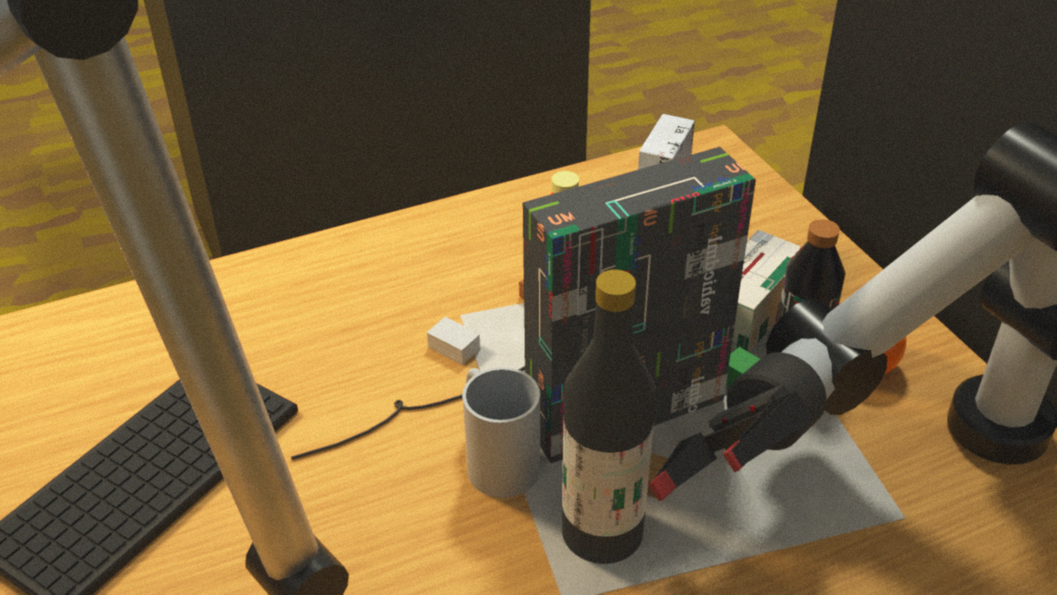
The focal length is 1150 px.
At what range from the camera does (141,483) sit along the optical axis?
1.096 metres

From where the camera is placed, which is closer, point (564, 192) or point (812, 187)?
point (564, 192)

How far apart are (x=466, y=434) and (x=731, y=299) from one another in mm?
284

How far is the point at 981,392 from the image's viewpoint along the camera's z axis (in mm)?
1130

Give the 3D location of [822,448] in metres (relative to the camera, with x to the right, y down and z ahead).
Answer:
(0.294, 0.151, 1.145)

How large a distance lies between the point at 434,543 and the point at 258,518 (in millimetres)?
277

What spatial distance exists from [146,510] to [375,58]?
4.836ft

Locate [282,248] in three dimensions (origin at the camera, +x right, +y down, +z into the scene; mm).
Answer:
(-301, -60, 1401)

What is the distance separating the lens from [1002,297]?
104.6cm

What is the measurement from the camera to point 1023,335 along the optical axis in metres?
1.049

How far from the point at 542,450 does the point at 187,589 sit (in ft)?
1.174

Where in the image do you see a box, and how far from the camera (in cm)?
[670,263], 103.2 cm

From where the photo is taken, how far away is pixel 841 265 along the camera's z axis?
1.151m

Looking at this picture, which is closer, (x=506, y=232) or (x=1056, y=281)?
(x=1056, y=281)

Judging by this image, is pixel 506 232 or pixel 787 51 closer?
pixel 506 232

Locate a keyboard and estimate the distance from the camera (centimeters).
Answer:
(116,498), 108.3 centimeters

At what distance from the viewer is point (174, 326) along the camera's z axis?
2.222 ft

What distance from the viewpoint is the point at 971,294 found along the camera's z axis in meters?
1.485

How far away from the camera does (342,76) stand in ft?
7.759
